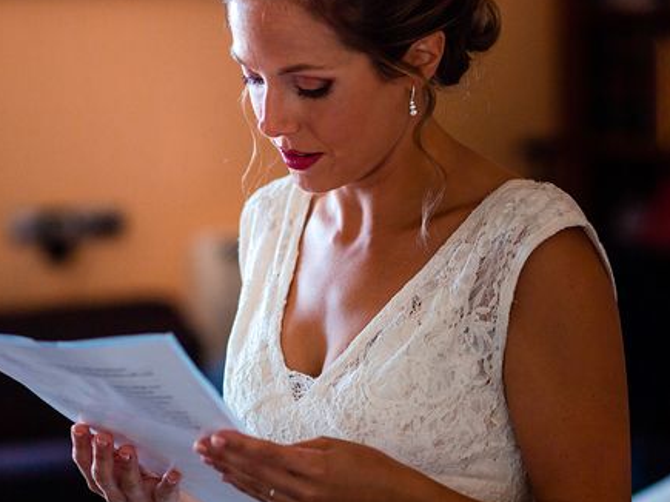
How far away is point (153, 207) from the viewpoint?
3.58m

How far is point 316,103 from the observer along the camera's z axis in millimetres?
1211

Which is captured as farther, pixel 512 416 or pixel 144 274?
pixel 144 274

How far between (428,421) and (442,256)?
15cm

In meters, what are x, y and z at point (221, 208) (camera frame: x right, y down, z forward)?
(-0.29, -0.11, 3.64)

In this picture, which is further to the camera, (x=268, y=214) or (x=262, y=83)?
(x=268, y=214)

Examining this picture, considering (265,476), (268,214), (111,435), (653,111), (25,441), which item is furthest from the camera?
(653,111)

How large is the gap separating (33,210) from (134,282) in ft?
1.04

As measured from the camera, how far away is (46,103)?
3.44 m

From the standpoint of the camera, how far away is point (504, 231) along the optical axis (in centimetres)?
121

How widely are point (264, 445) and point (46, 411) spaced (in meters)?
2.16

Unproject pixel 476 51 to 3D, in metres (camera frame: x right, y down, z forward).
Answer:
(0.13, -0.18, 1.31)

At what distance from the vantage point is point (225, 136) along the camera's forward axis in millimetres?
3578

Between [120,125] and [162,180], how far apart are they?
0.17 meters

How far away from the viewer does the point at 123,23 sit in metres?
3.50

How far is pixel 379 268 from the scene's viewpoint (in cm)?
132

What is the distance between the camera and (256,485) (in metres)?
1.03

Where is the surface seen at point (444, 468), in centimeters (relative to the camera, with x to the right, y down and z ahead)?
(9, 19, 123)

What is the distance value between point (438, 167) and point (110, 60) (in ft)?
7.57

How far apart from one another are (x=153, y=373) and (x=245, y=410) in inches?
11.0

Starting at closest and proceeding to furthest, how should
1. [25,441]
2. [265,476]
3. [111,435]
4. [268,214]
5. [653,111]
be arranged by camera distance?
[265,476] < [111,435] < [268,214] < [25,441] < [653,111]

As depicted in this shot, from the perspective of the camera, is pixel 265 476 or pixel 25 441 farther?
pixel 25 441

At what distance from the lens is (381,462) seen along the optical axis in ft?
3.50
